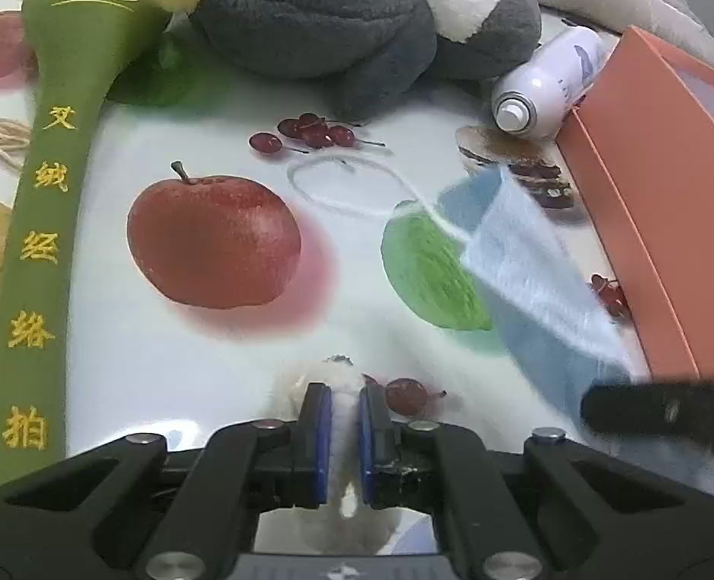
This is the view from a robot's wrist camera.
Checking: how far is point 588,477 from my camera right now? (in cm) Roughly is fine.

9 cm, roughly.

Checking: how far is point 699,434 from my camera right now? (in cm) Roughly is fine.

12 cm, roughly.

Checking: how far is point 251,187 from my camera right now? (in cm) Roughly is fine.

29 cm, roughly.

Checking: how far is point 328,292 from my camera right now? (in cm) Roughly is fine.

27 cm, roughly.

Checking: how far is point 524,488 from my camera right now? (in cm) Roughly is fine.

9 cm, roughly.

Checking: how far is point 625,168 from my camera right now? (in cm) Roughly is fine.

36 cm, roughly.

